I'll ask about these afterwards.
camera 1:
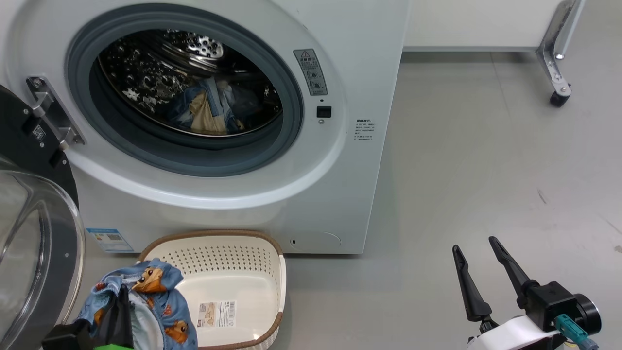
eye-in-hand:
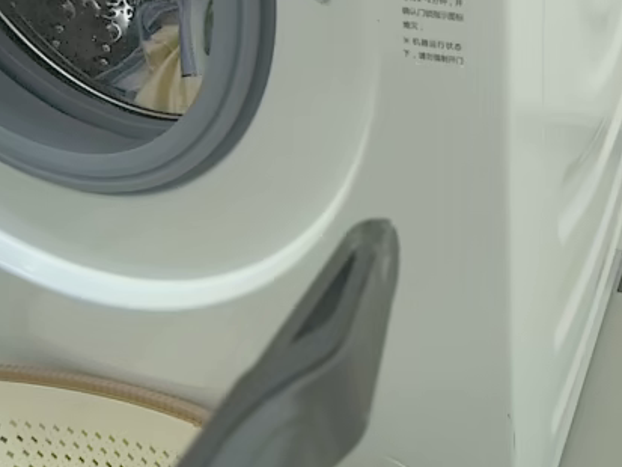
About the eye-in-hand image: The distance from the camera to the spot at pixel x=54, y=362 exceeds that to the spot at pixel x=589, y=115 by 15.8cm.
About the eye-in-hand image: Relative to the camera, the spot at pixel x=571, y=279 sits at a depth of 52.1cm.
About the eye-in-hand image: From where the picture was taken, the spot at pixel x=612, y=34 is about 49.2cm away.
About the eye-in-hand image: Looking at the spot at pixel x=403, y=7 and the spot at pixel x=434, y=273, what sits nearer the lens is the spot at pixel x=403, y=7.
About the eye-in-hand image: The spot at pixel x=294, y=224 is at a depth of 43.9cm.
